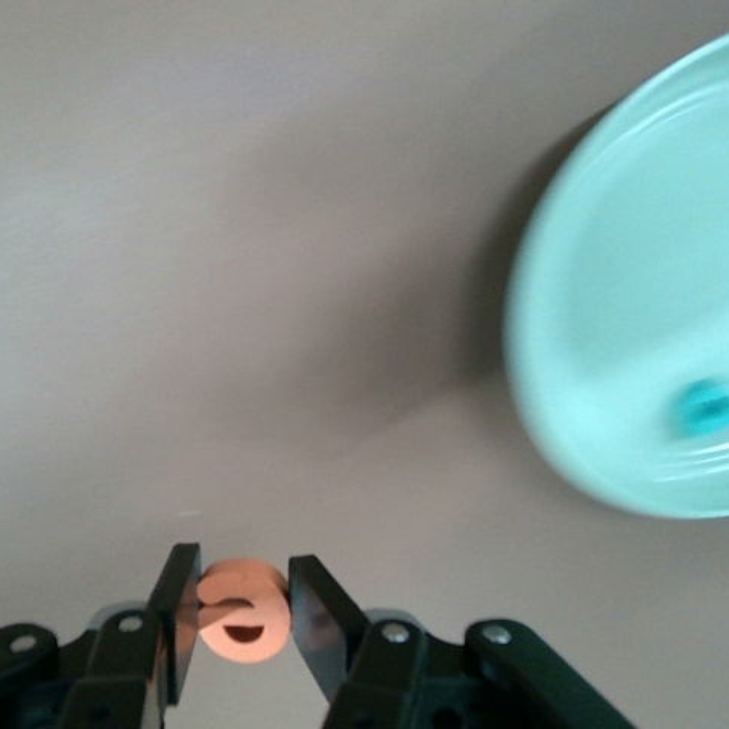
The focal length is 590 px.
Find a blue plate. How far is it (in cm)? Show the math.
Position in the image: (641, 318)
Opposite edges: (640, 88), (640, 511)
Size in the image = 511 − 88 = 423 px
True size ≈ 17.4 cm
Distance = focal length × true size / size in the image = 590 × 17.4 / 423 = 24.3 cm
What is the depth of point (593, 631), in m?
0.313
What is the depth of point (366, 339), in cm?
25.6
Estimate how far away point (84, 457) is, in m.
0.270
